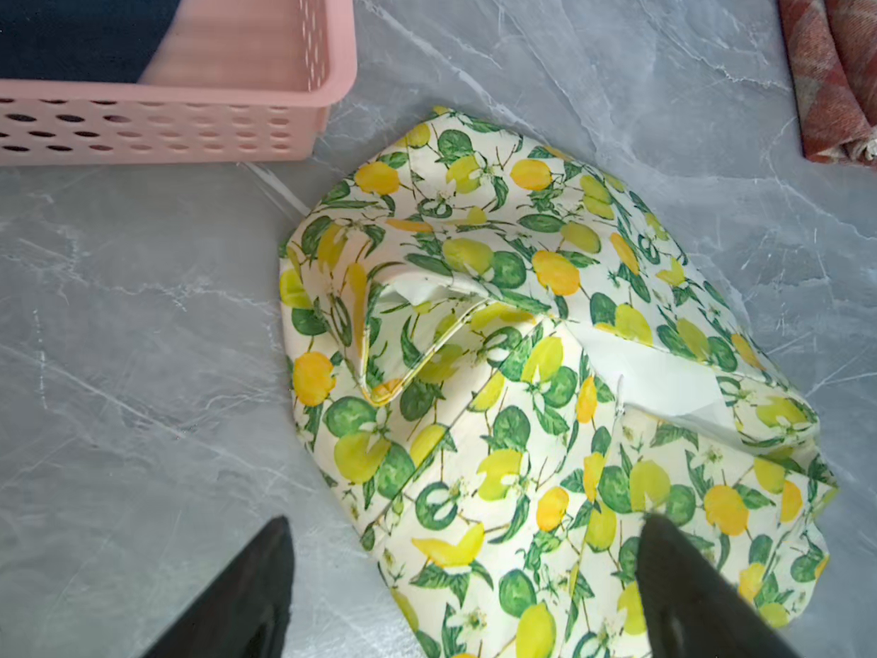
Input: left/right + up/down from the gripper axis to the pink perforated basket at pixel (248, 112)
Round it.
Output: left: 0.09 m, then up: 0.06 m
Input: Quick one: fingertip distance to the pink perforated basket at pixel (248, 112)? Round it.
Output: 0.17 m
